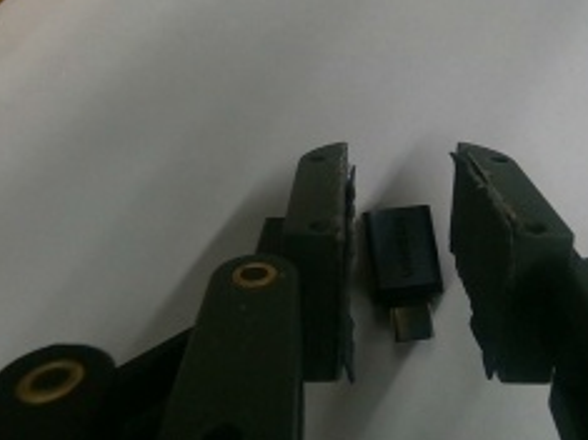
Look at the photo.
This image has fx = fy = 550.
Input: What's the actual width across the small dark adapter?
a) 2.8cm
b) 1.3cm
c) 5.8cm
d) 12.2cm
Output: b
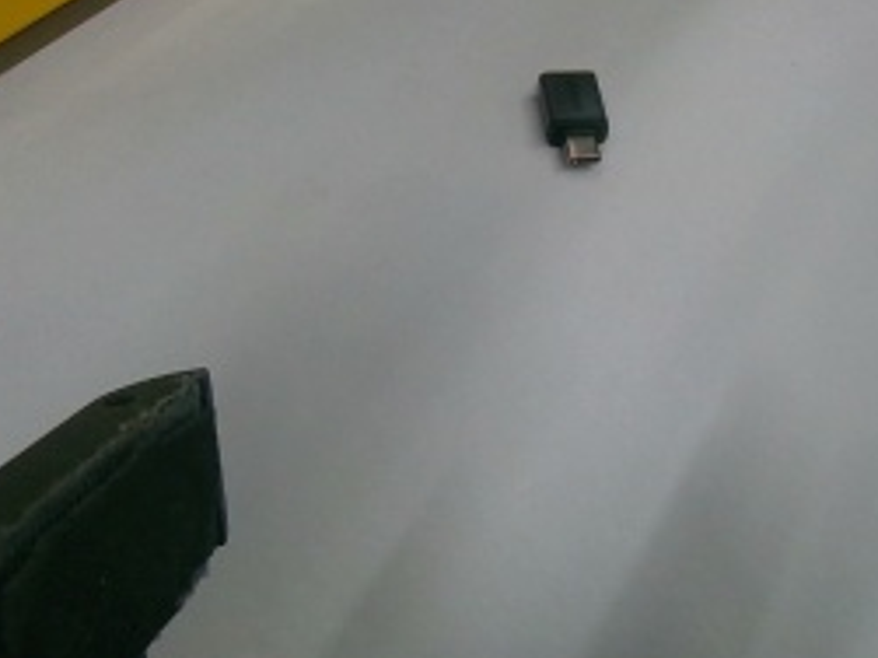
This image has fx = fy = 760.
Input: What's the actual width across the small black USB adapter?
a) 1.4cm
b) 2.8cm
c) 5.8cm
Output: a
